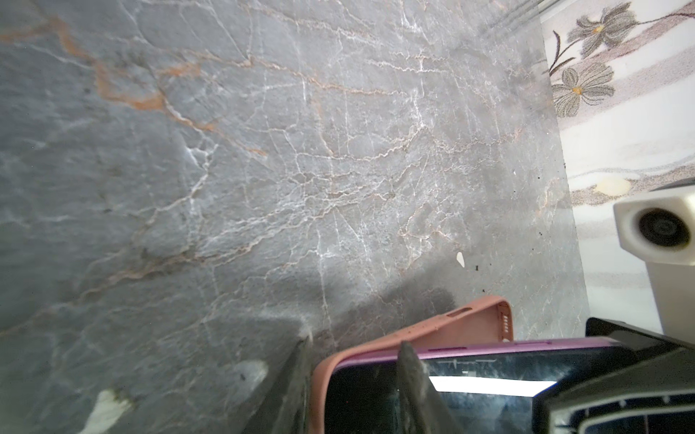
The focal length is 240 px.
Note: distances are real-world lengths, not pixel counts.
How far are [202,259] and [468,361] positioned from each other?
0.109 meters

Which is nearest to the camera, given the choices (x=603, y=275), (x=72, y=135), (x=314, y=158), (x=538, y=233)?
(x=72, y=135)

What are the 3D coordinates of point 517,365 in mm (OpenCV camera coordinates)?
(69, 60, 103)

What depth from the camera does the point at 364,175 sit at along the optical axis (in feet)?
0.441

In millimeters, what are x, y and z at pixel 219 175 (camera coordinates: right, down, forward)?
(-50, -13, 89)

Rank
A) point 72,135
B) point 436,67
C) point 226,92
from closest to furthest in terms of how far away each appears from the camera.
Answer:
point 72,135 < point 226,92 < point 436,67

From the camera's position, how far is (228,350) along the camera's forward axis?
8.4 cm

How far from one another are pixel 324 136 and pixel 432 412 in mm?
108

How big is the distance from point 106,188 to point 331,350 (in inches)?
3.80

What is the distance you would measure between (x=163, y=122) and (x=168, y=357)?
0.070 m

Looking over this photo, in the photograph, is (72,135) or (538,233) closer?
(72,135)

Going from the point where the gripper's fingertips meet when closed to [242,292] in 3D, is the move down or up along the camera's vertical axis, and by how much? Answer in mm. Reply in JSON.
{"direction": "up", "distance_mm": 24}

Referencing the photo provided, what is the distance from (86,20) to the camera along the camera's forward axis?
0.072m

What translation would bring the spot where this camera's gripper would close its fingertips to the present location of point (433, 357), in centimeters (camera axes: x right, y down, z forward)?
(3.2, 0.3, 0.4)

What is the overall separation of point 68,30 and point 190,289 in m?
0.078

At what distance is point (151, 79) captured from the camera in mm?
80

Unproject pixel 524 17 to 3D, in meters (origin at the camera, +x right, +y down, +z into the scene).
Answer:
(0.289, -0.315, 0.414)

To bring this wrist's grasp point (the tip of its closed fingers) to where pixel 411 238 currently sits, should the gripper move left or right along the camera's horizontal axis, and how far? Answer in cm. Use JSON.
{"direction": "right", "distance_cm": 3.6}

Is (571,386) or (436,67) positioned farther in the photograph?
(436,67)

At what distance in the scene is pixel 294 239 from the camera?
104 mm

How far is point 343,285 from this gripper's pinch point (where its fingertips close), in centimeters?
3.0

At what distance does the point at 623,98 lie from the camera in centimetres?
46.9

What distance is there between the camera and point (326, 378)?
0.293 feet

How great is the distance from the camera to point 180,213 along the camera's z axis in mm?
80

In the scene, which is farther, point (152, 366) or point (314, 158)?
point (314, 158)

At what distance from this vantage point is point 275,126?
0.105 meters

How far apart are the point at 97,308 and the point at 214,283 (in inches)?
1.10
